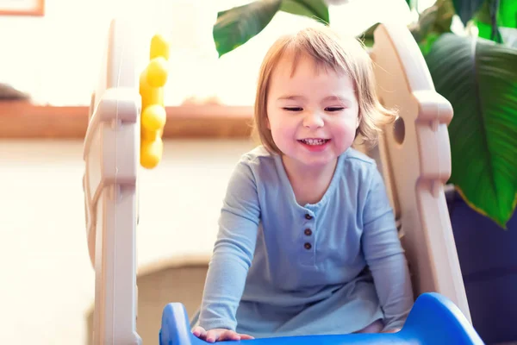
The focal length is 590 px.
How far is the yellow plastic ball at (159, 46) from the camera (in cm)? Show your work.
Endpoints: (156, 34), (156, 57)
Physical size ≈ 3.3 cm
Size in the image = 57 − 34 = 23 px
Depth = focal length × physical size ÷ size in the image = 590 × 3.3 ÷ 23 = 84.7 cm
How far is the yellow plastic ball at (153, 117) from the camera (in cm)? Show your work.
Endpoints: (153, 104), (153, 130)
Physical size ≈ 3.3 cm
Size in the image = 130 − 104 = 26 px
Depth = focal length × physical size ÷ size in the image = 590 × 3.3 ÷ 26 = 74.9 cm
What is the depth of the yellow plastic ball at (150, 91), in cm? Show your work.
Endpoints: (144, 70), (150, 105)
Physical size ≈ 4.7 cm
Size in the image = √((150 − 144)² + (105 − 70)²) = 36 px
Depth = focal length × physical size ÷ size in the image = 590 × 4.7 ÷ 36 = 77.0 cm
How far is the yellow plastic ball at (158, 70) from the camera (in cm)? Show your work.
Endpoints: (157, 57), (157, 87)
Physical size ≈ 3.8 cm
Size in the image = 87 − 57 = 30 px
Depth = focal length × physical size ÷ size in the image = 590 × 3.8 ÷ 30 = 74.7 cm
